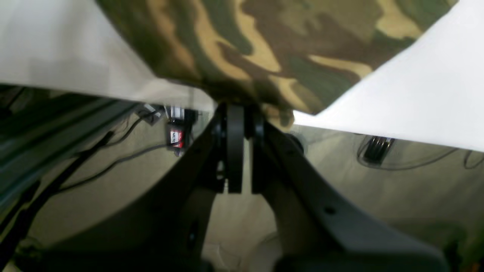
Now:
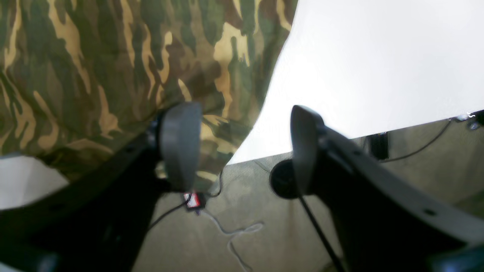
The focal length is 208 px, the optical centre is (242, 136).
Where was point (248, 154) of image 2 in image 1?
[332, 123]
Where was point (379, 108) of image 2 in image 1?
out of view
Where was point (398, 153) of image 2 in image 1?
[388, 164]
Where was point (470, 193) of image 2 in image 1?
[428, 218]
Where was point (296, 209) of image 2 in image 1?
hidden
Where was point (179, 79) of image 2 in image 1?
out of view
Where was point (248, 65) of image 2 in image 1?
out of view
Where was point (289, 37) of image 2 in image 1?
out of view
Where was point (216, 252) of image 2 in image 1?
hidden
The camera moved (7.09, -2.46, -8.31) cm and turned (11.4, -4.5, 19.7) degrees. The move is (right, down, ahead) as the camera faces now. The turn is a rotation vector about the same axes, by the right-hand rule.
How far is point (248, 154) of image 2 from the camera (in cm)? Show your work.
Same point in image 1: (332, 123)
Lens distortion: small
With the camera's turn undone = (332, 123) rotated by (-11.4, 4.5, -19.7) degrees = (348, 131)
Disparity in x = 348 - 248 = 100 px
Pixels from centre = 348 - 242 = 106 px
Depth = (focal length · move right - pixels from centre · move ahead) / disparity = (208 · 7.09 - 106 · (-8.31)) / 100 = (1474.72 - (-880.86)) / 100 = 2355.58 / 100 = 23.6 cm
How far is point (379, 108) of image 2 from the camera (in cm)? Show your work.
Same point in image 1: out of view, so can't triangulate
Depth ≈ 23.4 cm
